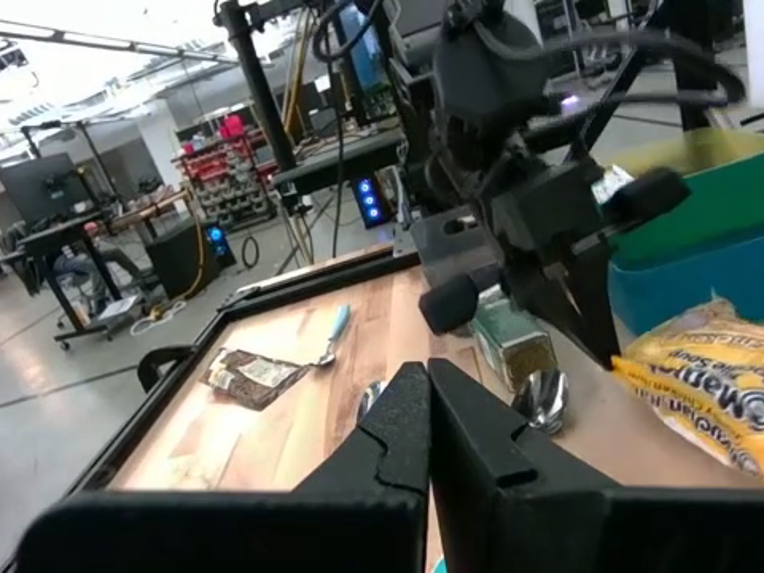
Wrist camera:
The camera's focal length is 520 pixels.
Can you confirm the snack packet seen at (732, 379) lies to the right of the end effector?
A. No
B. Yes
B. Yes
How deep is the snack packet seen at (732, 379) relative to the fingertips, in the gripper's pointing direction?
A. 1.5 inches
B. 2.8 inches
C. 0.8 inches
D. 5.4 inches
D. 5.4 inches
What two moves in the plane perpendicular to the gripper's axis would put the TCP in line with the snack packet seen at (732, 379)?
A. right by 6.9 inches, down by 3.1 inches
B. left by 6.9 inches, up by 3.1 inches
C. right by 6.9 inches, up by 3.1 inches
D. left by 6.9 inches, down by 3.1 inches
A. right by 6.9 inches, down by 3.1 inches
